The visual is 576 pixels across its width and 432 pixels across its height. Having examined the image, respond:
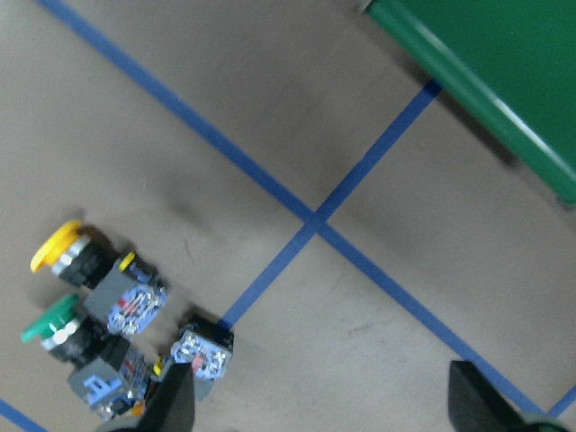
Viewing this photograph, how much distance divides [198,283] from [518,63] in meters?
0.231

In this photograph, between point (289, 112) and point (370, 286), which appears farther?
point (370, 286)

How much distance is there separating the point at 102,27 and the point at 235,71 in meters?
0.082

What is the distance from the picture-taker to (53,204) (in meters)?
0.261

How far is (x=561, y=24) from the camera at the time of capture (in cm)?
22.3

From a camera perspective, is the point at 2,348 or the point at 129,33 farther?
the point at 2,348

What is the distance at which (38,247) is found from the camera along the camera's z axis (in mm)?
264

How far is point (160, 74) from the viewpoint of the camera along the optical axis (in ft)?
0.833

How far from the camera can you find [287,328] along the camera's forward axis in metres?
0.287

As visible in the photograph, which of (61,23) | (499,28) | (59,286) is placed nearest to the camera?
(499,28)

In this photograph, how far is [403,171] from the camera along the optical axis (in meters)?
0.275

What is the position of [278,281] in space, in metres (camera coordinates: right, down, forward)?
(-0.009, 0.044, 0.281)

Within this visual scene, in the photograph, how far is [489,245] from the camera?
28.9cm

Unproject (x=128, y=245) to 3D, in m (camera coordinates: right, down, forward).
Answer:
(-0.105, 0.019, 0.268)

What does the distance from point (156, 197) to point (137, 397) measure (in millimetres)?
122

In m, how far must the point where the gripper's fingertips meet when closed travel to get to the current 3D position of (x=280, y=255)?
0.124

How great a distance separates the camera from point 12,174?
0.840 feet

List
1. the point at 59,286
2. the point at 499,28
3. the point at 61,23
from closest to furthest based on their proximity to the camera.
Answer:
the point at 499,28 → the point at 61,23 → the point at 59,286

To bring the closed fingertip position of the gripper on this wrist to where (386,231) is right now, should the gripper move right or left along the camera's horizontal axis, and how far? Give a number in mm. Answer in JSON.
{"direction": "right", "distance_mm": 52}

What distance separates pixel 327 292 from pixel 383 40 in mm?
168

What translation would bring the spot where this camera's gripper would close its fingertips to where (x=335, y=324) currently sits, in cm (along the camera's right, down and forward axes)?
(1.8, 1.7, 13.0)

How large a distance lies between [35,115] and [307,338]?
22.5 cm

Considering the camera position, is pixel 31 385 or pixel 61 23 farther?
pixel 31 385

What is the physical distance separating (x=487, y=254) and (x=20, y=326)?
31.8cm

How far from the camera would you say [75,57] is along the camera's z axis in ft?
0.814

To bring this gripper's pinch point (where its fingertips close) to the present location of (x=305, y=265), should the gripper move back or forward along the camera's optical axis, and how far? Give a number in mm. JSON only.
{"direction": "forward", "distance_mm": 121}

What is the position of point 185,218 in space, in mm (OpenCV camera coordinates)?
(-68, 2, 269)
